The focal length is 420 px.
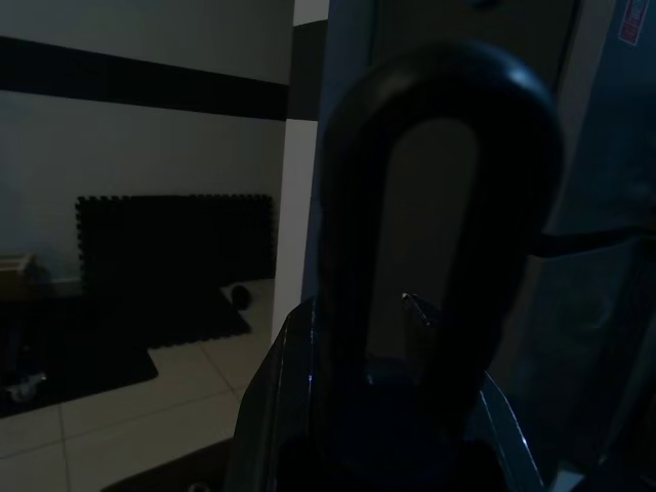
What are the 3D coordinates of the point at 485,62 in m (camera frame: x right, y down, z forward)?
(0.015, -0.018, 0.040)

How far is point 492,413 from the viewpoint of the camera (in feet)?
0.226

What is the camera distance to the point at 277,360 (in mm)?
77

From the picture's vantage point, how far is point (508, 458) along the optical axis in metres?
0.062

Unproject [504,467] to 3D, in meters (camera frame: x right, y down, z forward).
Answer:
(0.026, 0.033, 0.061)

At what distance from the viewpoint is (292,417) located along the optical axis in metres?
0.066

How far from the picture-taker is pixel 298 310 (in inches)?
3.66

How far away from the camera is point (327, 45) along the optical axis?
94.1cm

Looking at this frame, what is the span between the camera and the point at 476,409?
69mm

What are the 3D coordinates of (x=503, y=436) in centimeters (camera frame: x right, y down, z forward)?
(2.7, 3.0, 6.6)

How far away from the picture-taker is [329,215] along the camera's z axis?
5.7cm

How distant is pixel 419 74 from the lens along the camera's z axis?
4.1 cm
